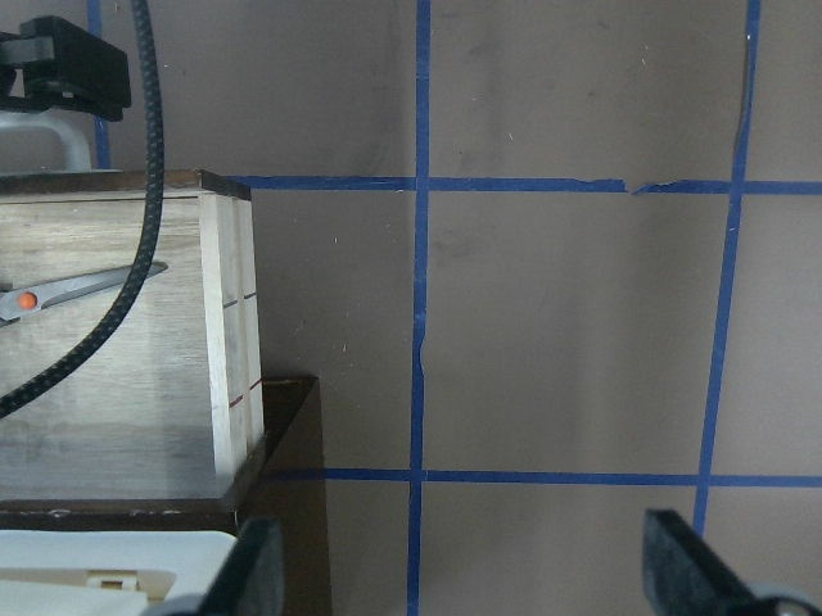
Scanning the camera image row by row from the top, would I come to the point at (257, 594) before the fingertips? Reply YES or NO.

NO

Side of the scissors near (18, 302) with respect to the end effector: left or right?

left

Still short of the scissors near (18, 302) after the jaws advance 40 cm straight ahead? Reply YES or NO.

NO

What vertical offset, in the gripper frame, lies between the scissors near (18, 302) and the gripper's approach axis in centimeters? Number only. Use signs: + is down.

-4.2

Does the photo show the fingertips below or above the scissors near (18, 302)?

below

